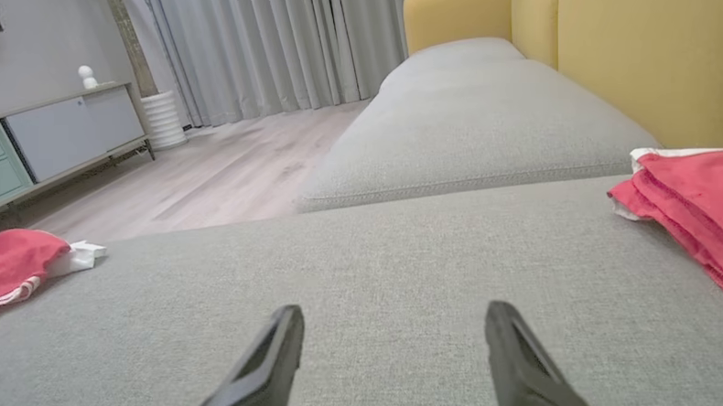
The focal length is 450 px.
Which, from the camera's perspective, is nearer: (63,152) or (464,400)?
(464,400)

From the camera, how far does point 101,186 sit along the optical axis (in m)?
2.723

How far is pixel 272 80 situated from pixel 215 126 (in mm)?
641

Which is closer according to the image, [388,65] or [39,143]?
[39,143]

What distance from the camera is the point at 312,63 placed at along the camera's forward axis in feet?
12.521

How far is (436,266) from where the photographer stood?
1.011ft

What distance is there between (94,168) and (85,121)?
67.7 centimetres

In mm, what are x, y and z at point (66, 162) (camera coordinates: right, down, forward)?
(-1516, -202, 2450)

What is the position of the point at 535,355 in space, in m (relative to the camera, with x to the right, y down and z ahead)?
(0.034, 0.030, 0.084)

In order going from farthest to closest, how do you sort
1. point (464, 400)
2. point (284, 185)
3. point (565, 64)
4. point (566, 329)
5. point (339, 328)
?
point (284, 185) → point (565, 64) → point (339, 328) → point (566, 329) → point (464, 400)

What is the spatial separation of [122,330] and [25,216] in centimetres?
260.3

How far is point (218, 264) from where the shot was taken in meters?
0.387

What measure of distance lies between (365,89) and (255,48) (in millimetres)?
917

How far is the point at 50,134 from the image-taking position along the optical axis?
238.9 centimetres

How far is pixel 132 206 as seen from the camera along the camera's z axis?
217.6 centimetres

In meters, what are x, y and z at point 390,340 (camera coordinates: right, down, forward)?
(0.016, 0.077, 0.245)

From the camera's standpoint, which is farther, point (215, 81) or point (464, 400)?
point (215, 81)

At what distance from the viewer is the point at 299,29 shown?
12.267ft

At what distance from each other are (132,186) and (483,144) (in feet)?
7.786

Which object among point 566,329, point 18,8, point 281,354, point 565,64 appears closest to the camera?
point 281,354

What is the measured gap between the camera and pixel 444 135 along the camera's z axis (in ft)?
2.403

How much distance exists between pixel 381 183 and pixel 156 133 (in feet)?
10.026

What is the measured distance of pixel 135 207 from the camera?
216.3 cm
